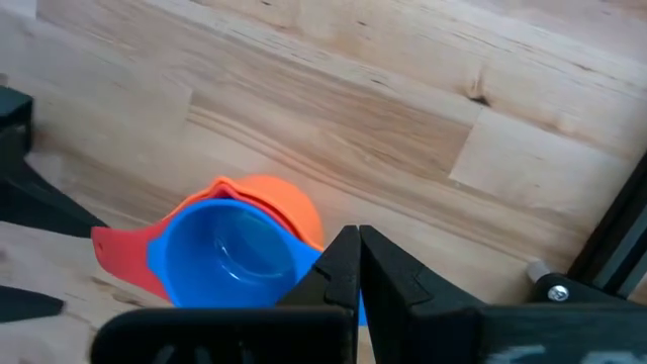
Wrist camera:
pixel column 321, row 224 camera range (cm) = 21.6
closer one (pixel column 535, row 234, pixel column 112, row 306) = pixel column 535, row 234
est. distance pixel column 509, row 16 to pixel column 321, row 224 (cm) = 15.9
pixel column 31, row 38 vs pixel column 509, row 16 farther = pixel column 31, row 38
